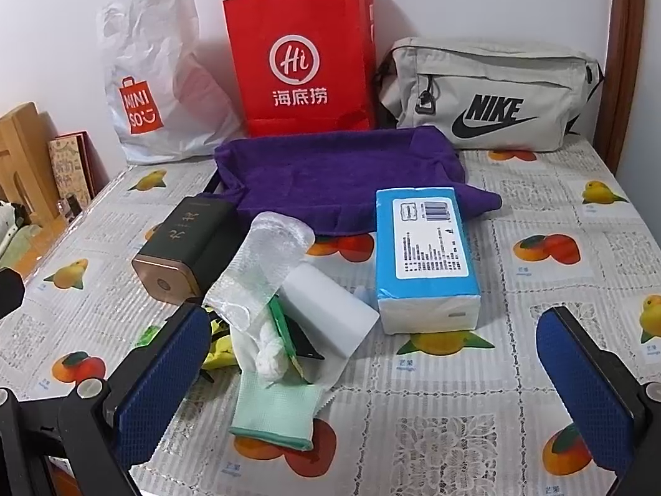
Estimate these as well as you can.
> Which is wider when you consider the real objects, the white plastic bag at x=171, y=111 or the blue tissue pack?
the white plastic bag
> Which horizontal direction in the frame leads the grey pouch to the purple towel at x=323, y=179?
left
> is the white plastic bag at x=171, y=111 closer to the camera than the blue tissue pack or farther? one word please
farther
> Which direction, right or left, gets the white plastic bag at x=171, y=111 over to the blue tissue pack?
right
> Is the purple towel at x=323, y=179 down or up from the red paper bag at x=302, y=44 as it appears in the image?
down
> From the camera's view, to reach the white plastic bag at x=171, y=111, which way must the red paper bag at x=302, y=44 travel horizontally?
left
> In the image, is the grey pouch up or down from the blue tissue pack?
up
> If the grey pouch stays put, does the blue tissue pack need a nudge closer to the camera or farther from the camera to meet it?
farther
